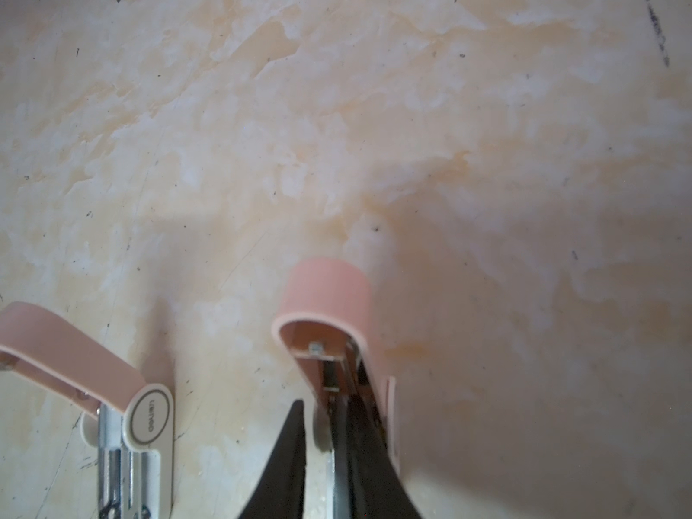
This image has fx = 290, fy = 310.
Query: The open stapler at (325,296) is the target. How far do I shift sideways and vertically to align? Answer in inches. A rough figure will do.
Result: 0 inches right / 2 inches up
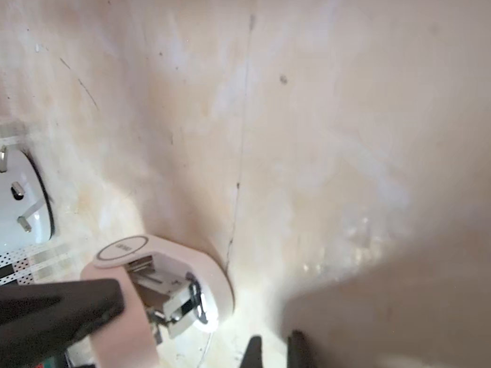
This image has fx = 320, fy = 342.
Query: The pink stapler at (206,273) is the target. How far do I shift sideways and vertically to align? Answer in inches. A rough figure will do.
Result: 1 inch left / 0 inches up
